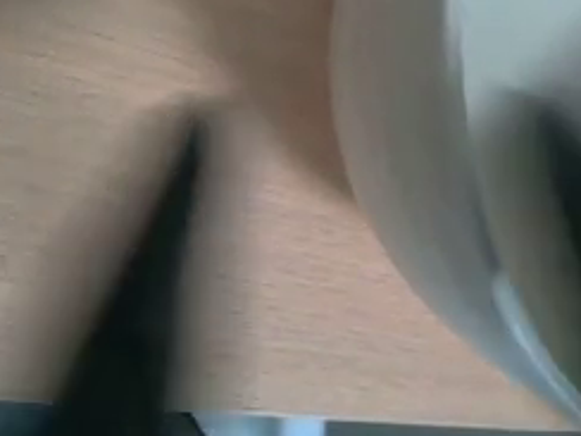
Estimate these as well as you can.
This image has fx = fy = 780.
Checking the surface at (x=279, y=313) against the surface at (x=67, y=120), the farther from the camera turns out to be the surface at (x=279, y=313).
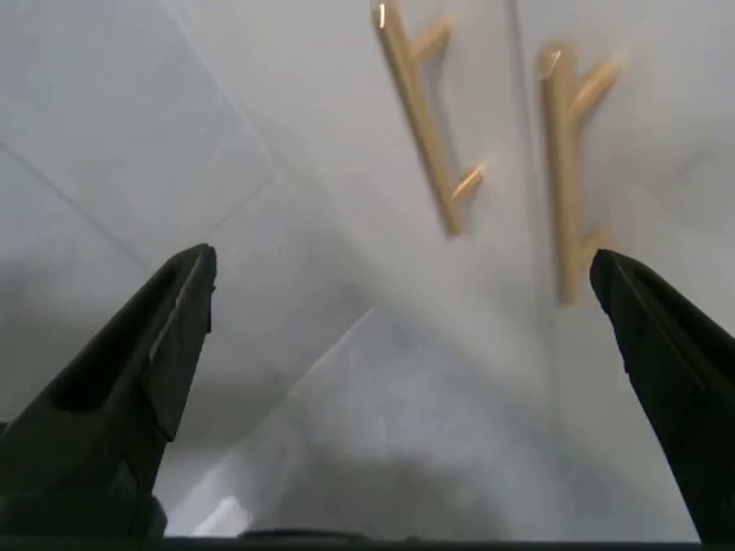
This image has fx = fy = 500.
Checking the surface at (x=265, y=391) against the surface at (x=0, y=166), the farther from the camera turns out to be the surface at (x=265, y=391).
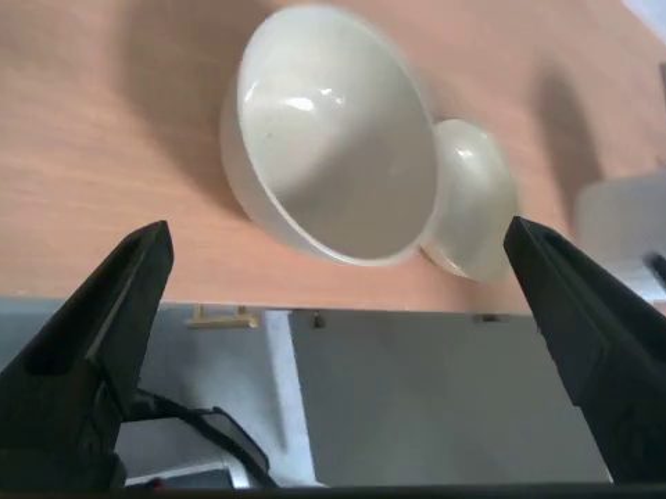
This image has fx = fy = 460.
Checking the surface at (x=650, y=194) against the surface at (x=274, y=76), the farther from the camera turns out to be the surface at (x=650, y=194).
